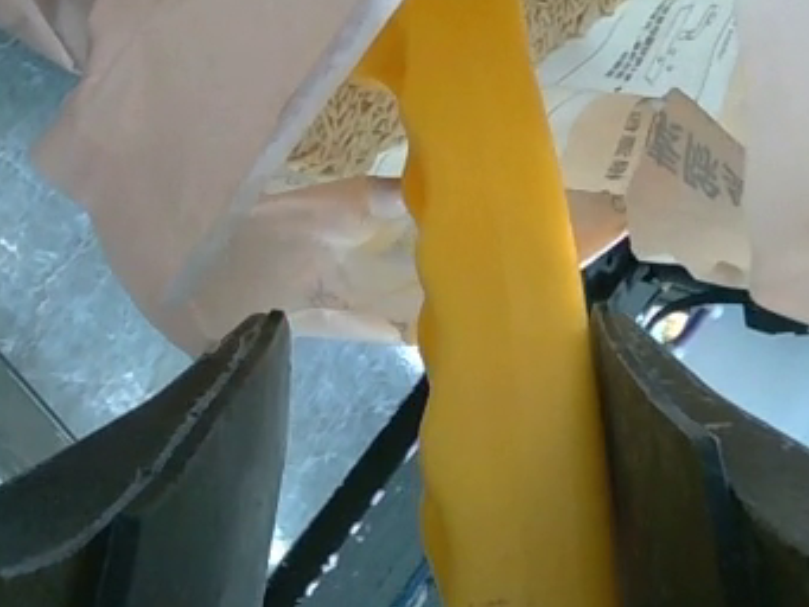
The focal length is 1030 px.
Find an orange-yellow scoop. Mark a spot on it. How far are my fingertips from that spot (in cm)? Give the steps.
Where the fingertips would meet: at (438, 330), depth ≈ 14.9 cm
Orange-yellow scoop: at (513, 461), depth ≈ 11.4 cm
Ahead = object depth − fingertip depth = 11.4 − 14.9 = -3.5 cm
Right of the fingertips ≈ 0.9 cm
Down from the fingertips ≈ 1.0 cm
Distance = √(ahead² + right² + down²) = √((-3.5)² + 0.9² + 1.0²) = 3.7 cm
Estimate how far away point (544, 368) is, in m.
0.119
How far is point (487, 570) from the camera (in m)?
0.108
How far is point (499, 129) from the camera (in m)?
0.132
